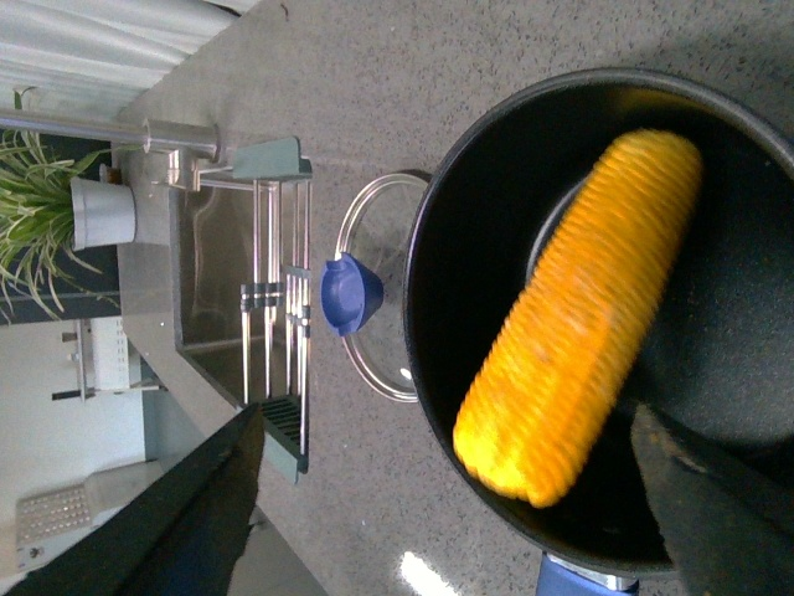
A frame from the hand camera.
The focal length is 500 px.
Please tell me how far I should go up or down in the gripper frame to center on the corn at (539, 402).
Shift 5.2 cm down.

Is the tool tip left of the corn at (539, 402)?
yep

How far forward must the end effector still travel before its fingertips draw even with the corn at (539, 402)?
6.3 cm or so.

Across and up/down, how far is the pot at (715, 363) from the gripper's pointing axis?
Go 12.3 cm right and 5.3 cm down.

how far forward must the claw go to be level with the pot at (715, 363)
I'd say 8.8 cm.

